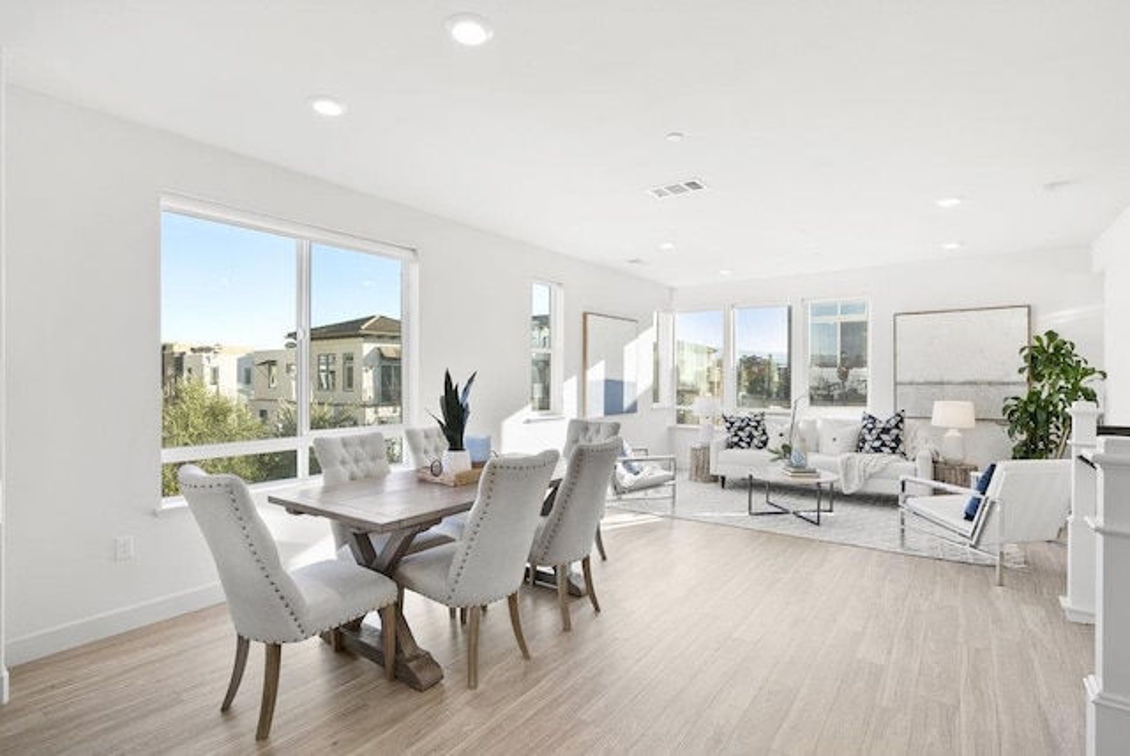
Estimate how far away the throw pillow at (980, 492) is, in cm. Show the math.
Edges: (991, 463), (966, 521)
Physical span: about 43.0 cm
Apparent span = sqrt((991 - 966)^2 + (521 - 463)^2) = 63 px
Focal length: about 580 px
Depth = focal length * physical span / apparent span = 580 * 43.0 / 63 = 395.9 cm
